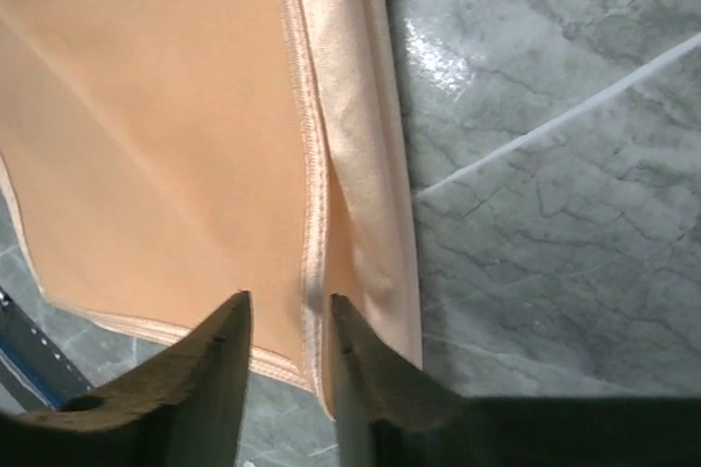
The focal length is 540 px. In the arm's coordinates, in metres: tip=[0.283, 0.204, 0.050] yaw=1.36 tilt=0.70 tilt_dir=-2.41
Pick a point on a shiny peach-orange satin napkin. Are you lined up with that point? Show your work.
Shiny peach-orange satin napkin: at (176, 79)
Where the gripper would land if lowered vertically: (341, 265)
Offset right in the picture ≈ -0.071 m
Offset up in the picture ≈ 0.049 m
Picture right, in the arm's axes = (cos(yaw), sin(yaw)) = (cos(1.36), sin(1.36)) = (0.209, 0.978)
Picture up, in the arm's axes = (-sin(yaw), cos(yaw)) = (-0.978, 0.209)
Move = offset right × picture right + offset up × picture up = -0.071 × (0.209, 0.978) + 0.049 × (-0.978, 0.209) = (-0.063, -0.059) m
New position = tip + move = (0.283, 0.204) + (-0.063, -0.059) = (0.220, 0.145) m
Length of the move = √((-0.063)² + (-0.059)²) = 0.086 m
Lined up (within 0.02 m)? 0.086 ≥ 0.02, so no
